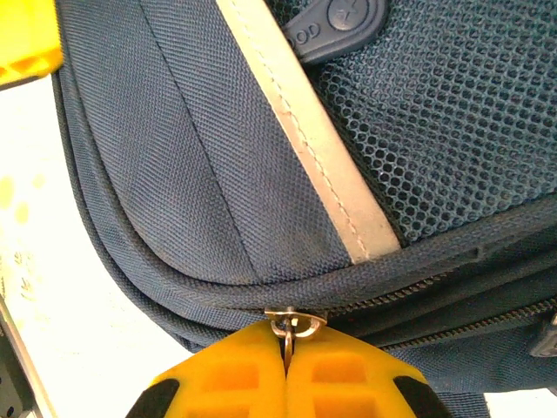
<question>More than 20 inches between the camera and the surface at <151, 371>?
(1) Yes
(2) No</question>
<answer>2</answer>
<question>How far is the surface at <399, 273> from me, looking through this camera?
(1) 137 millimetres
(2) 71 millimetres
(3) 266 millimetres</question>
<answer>2</answer>
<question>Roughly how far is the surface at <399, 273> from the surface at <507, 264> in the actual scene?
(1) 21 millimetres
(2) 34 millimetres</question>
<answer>2</answer>
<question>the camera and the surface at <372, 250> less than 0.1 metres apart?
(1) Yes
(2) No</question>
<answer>1</answer>
